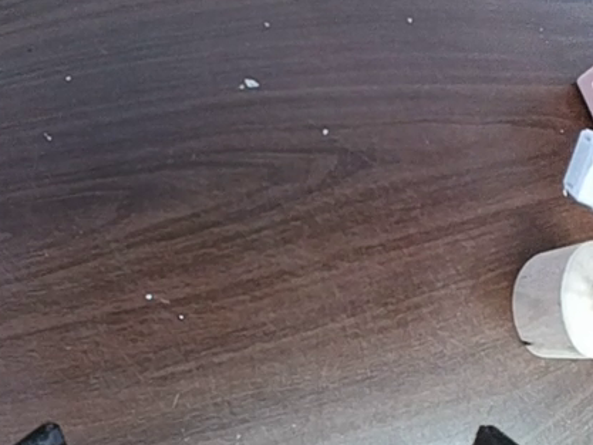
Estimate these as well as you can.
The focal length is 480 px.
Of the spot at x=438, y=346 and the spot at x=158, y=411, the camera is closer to the spot at x=158, y=411.
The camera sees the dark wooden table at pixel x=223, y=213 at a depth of 0.267m.
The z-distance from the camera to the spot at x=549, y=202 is 0.330m.
